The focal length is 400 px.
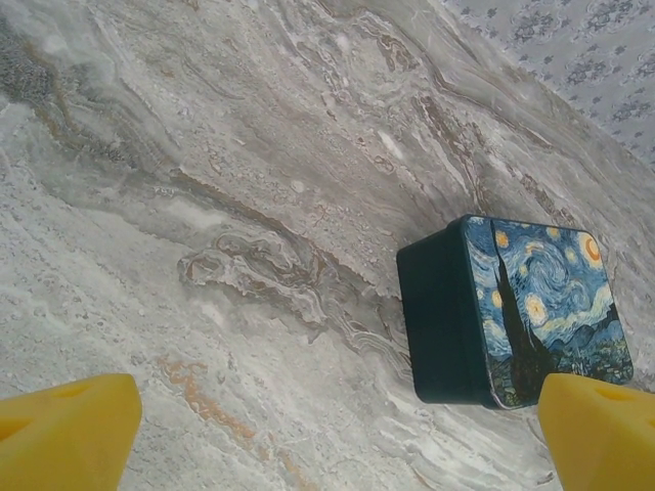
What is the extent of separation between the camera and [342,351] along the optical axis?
283 millimetres

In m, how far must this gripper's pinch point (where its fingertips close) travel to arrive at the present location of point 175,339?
0.17

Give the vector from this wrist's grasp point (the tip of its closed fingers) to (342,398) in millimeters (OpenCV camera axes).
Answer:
(5, 68, 179)

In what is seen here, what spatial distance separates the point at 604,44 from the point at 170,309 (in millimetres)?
636

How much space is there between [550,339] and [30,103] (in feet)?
1.20

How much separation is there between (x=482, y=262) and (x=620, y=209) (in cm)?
44.3

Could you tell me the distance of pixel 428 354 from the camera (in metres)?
0.29

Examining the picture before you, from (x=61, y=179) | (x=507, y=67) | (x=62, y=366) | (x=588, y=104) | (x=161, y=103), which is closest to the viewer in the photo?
(x=62, y=366)

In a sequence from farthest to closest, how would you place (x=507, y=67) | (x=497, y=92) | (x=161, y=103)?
1. (x=507, y=67)
2. (x=497, y=92)
3. (x=161, y=103)

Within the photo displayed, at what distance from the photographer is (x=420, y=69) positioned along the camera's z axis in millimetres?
434

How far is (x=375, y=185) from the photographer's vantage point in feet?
1.14

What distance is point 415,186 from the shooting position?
0.37 m

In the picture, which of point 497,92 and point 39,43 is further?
point 497,92

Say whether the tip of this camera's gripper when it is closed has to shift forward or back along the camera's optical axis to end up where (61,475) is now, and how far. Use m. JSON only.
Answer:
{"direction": "back", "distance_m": 0.023}

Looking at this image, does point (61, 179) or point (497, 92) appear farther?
point (497, 92)

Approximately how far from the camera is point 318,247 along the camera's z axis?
0.983 ft

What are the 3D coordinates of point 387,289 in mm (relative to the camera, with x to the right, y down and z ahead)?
(43, 35, 319)

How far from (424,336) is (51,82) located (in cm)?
29.5

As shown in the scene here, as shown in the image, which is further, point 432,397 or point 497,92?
point 497,92

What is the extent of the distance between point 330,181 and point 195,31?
15.3 cm

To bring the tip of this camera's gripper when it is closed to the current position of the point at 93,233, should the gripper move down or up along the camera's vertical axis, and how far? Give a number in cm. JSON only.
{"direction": "up", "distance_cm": 4.2}

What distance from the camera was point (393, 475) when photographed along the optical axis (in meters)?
0.27

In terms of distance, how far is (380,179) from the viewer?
352mm

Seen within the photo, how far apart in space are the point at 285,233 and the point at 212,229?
0.170ft

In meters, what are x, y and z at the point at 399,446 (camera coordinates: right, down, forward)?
(0.047, 0.142, 0.282)

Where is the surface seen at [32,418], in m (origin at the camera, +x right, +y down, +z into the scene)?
(-0.053, 0.030, 0.070)

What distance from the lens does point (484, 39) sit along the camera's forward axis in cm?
52.7
